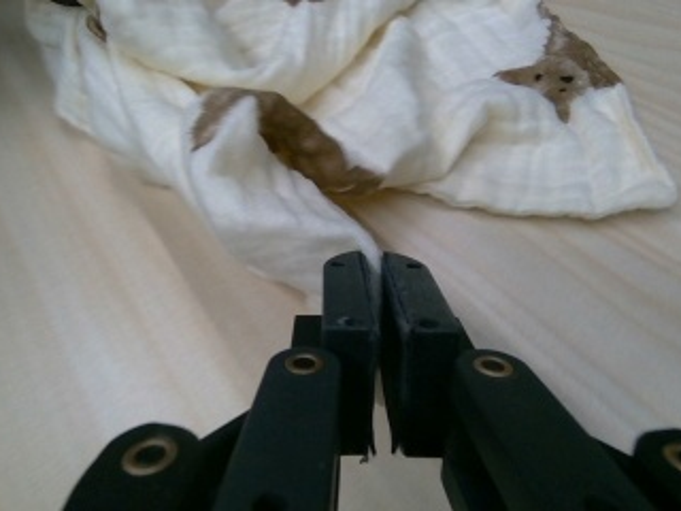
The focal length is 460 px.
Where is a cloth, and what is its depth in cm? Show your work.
Position in the image: (354, 118)
Opposite edges: (120, 153), (654, 153)
Apparent size = 654 - 120 = 534 px
Real size ≈ 19.3 cm
Depth = focal length * real size / apparent size = 460 * 19.3 / 534 = 16.6 cm
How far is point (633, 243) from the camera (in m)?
0.145
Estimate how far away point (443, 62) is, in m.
0.200
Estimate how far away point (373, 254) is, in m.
0.118
